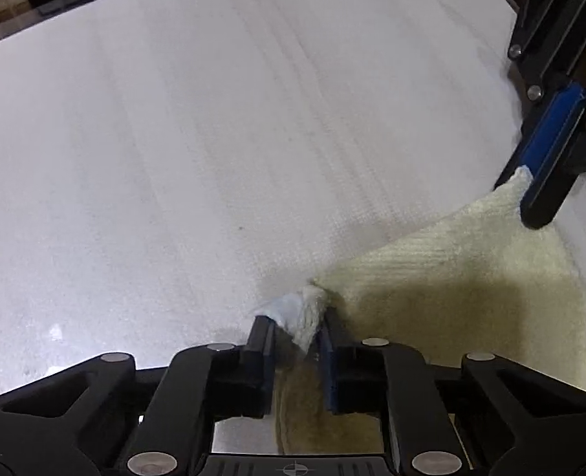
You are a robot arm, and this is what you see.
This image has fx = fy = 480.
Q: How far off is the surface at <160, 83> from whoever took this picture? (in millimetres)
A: roughly 196 millimetres
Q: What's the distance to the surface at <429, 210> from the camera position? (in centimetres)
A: roughly 18.9 centimetres
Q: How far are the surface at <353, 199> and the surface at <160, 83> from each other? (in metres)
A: roughly 0.096 metres
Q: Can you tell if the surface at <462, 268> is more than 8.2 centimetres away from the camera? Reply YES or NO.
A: YES
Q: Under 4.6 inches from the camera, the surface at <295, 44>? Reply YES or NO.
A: NO
